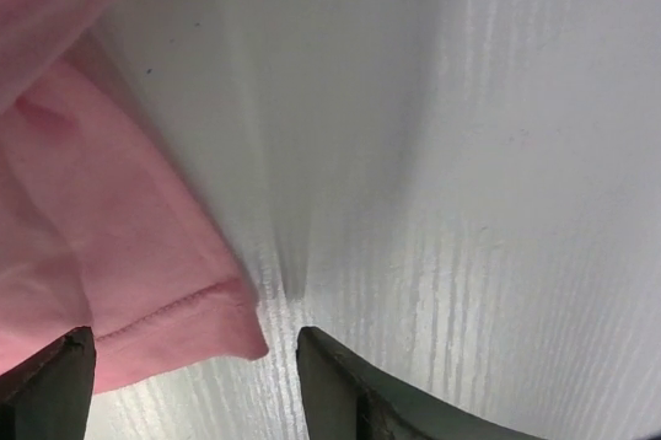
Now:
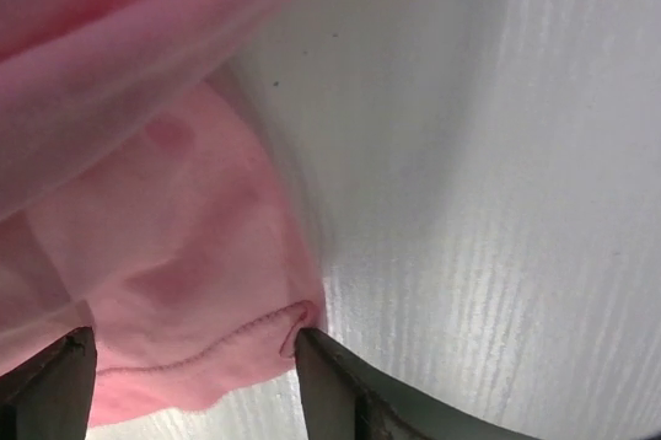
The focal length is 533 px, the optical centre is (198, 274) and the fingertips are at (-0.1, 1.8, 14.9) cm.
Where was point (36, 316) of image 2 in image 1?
out of view
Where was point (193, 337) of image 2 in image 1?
[112, 312]
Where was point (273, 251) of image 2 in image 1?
[181, 237]
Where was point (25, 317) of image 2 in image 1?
out of view
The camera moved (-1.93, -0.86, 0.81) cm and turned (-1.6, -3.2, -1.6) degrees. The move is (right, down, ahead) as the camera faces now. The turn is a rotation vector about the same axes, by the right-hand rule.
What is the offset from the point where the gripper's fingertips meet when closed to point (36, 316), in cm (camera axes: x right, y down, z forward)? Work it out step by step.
Same point in image 1: out of view, so can't triangulate
Depth by eye ≈ 13.7 cm
Right of the camera = (x - centre x) × depth / focal length = (36 - 198) × 13.7 / 533 = -4.2 cm
Down from the camera = (y - centre y) × depth / focal length = (316 - 274) × 13.7 / 533 = 1.1 cm
Offset = (right, down, depth) - fingertips = (-4.2, 1.1, 13.7) - (-0.1, 1.8, 14.9) = (-4.1, -0.7, -1.2) cm
Between the fingers? maybe
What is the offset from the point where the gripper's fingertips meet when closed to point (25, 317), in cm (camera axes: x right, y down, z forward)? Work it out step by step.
Same point in image 1: out of view, so can't triangulate
Depth by eye ≈ 13.5 cm
Right of the camera = (x - centre x) × depth / focal length = (25 - 198) × 13.5 / 533 = -4.4 cm
Down from the camera = (y - centre y) × depth / focal length = (317 - 274) × 13.5 / 533 = 1.1 cm
Offset = (right, down, depth) - fingertips = (-4.4, 1.1, 13.5) - (-0.1, 1.8, 14.9) = (-4.3, -0.7, -1.4) cm
Between the fingers? maybe
